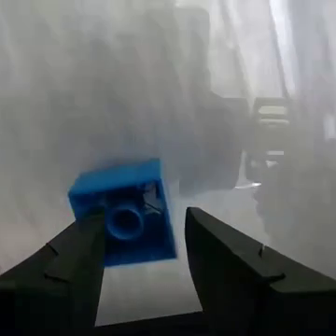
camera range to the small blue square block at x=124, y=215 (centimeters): 10.5
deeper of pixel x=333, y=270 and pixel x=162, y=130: pixel x=333, y=270
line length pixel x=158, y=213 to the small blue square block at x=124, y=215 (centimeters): 1.2
